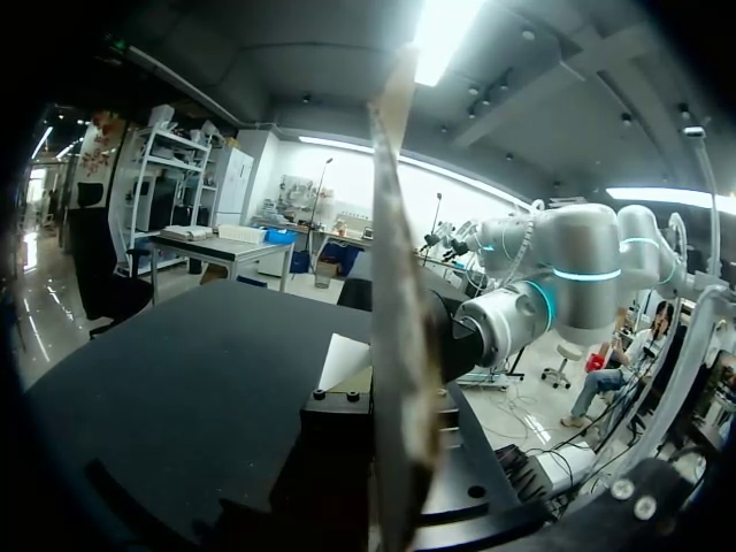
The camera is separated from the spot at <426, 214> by 4.63 m.
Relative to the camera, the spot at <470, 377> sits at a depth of 1.64 m.
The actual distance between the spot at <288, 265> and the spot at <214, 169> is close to 2.35 m.
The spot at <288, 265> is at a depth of 2.12 m.
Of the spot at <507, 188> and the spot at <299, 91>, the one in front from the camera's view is the spot at <299, 91>.
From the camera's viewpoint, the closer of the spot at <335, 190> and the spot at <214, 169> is the spot at <214, 169>.
